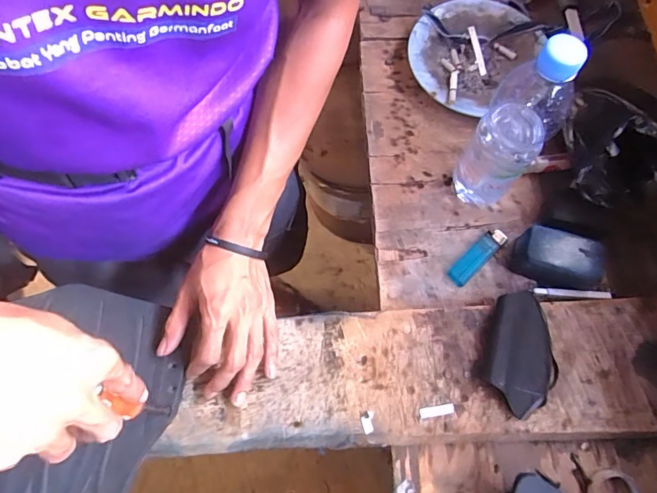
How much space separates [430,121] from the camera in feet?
1.879

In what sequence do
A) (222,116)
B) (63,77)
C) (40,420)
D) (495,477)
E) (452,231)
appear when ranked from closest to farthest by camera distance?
1. (63,77)
2. (40,420)
3. (222,116)
4. (495,477)
5. (452,231)

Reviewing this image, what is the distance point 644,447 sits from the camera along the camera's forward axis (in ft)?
1.423

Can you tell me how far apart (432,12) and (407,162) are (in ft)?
0.757

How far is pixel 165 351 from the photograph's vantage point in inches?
17.83

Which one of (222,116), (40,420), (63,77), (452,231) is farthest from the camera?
(452,231)

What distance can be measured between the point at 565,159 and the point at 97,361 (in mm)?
509

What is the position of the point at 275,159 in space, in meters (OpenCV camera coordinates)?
(-0.052, -0.090, 0.446)

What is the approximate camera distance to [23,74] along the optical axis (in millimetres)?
237

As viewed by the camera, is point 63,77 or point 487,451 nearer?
point 63,77

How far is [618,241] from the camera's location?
518 millimetres

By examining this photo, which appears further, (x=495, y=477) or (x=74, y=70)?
(x=495, y=477)

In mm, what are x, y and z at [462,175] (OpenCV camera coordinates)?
(152, -81, 493)

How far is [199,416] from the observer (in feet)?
1.500

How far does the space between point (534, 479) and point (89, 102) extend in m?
0.446

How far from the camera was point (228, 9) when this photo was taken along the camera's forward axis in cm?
26.8

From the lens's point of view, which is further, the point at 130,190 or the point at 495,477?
the point at 495,477

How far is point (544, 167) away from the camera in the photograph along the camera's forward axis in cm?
53.7

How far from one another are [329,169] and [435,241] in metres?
0.566

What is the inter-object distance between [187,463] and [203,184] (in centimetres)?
100.5

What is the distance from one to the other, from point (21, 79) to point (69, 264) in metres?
0.370

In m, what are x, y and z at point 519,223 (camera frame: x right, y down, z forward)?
(0.231, -0.030, 0.527)

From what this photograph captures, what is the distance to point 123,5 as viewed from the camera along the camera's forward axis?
0.238 meters
